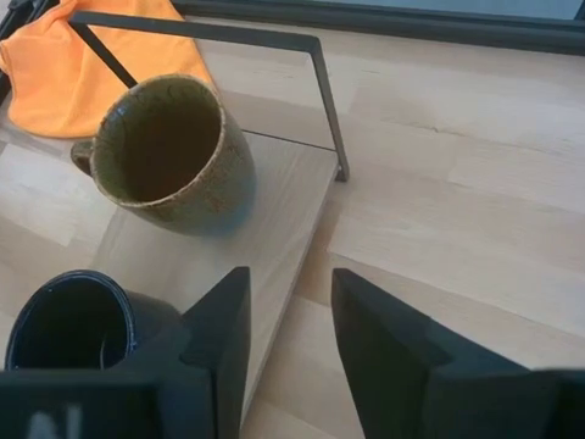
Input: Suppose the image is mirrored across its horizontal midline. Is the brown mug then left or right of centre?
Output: left
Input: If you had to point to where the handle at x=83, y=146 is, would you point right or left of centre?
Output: left
